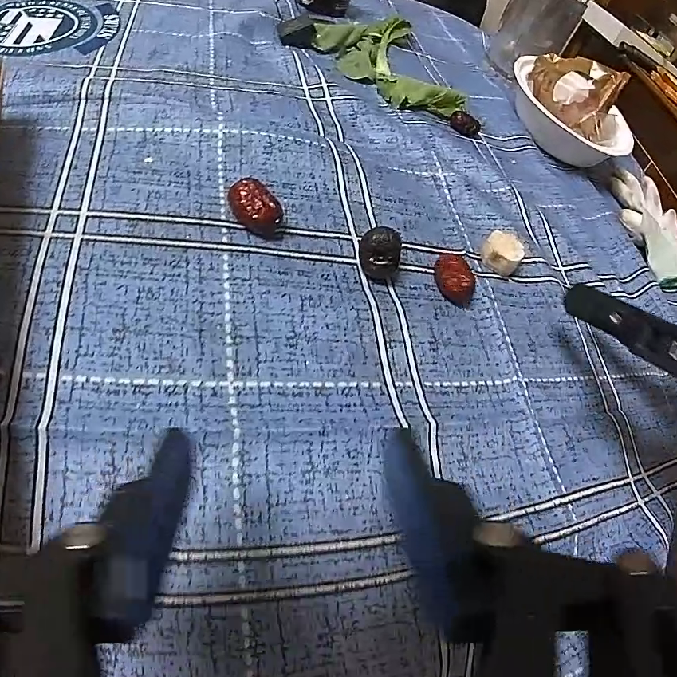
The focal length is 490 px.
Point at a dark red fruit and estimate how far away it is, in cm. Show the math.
Location: (253, 205)
Edge pixels: (232, 184), (277, 229)
Size in the image = sqrt((277 - 232)^2 + (229 - 184)^2) = 64 px
Actual size: about 3.2 cm
Distance = focal length * actual size / size in the image = 490 * 3.2 / 64 = 24.5 cm
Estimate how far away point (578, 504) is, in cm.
20.4
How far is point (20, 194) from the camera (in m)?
0.216
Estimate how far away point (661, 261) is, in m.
0.364
